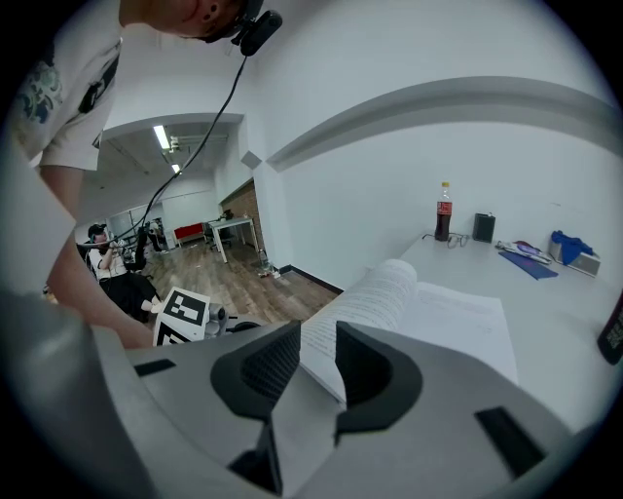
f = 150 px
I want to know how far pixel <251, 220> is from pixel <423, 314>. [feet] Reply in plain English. About 10.7 ft.
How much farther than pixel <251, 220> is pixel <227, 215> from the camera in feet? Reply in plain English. That's about 1.7 ft.
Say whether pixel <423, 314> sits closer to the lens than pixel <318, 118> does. Yes.
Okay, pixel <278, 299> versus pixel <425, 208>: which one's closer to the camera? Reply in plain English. The nearer one is pixel <425, 208>.
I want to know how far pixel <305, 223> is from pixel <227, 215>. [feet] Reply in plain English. Approximately 9.7 ft.
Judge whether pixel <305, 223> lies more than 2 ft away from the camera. Yes.
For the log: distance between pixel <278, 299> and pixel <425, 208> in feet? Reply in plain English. Just about 5.1 ft.
